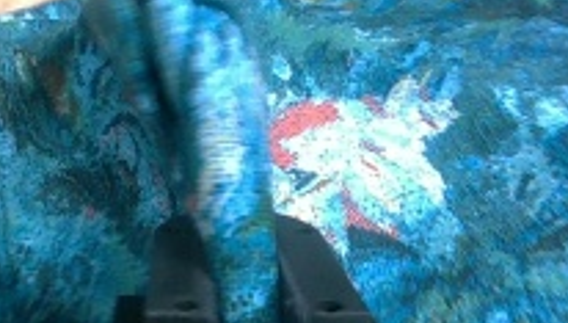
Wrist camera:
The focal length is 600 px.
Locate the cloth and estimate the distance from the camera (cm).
(x=208, y=142), 9 cm
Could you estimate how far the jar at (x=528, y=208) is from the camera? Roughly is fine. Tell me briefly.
There isn't a jar in this view.
